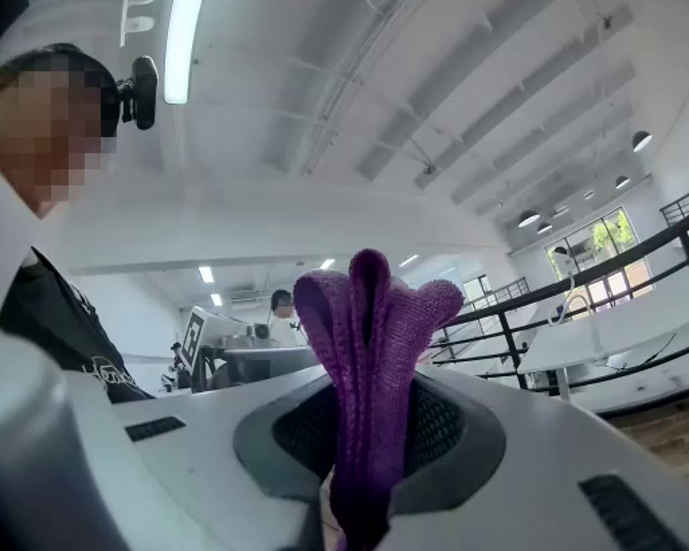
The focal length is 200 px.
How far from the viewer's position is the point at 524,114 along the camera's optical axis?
2245 mm

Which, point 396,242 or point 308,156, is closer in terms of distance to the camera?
point 308,156

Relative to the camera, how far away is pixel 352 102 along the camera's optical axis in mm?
1822

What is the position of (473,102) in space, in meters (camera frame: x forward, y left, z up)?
(2.172, -1.981, 2.790)

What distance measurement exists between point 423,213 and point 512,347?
11.798 ft

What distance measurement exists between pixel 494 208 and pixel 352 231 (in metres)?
5.147

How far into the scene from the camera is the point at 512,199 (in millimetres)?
4918

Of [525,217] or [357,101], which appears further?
[525,217]

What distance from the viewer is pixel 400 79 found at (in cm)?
178.8

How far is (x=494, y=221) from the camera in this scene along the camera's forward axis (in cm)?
621.0

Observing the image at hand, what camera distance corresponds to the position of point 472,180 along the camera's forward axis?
4.258 m

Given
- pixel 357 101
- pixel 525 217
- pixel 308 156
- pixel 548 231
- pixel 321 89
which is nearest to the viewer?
pixel 321 89

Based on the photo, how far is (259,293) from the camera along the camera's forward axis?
279.04 inches

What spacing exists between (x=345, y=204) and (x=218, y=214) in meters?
1.851

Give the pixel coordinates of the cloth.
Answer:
(372,329)

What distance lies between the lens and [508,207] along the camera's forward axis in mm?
5243

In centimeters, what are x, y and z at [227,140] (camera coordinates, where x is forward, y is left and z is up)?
(196.5, 142.5, 154.3)

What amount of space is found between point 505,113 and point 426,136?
159.3 cm
